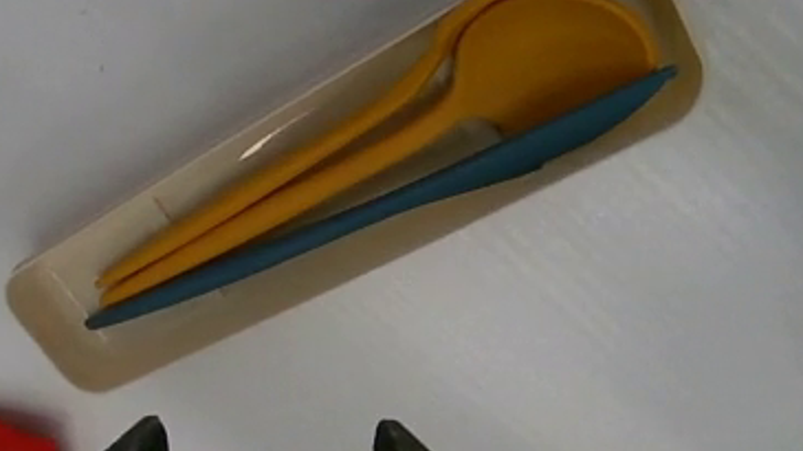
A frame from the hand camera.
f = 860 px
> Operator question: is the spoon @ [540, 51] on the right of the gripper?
yes
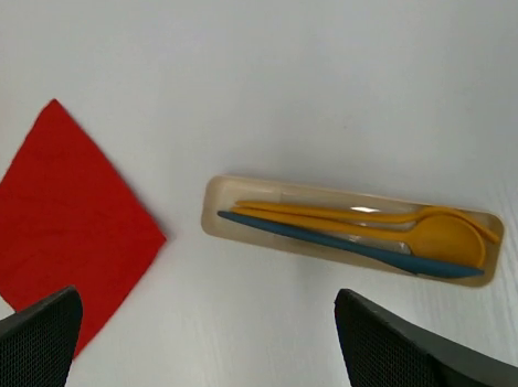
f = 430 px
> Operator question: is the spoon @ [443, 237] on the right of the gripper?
yes
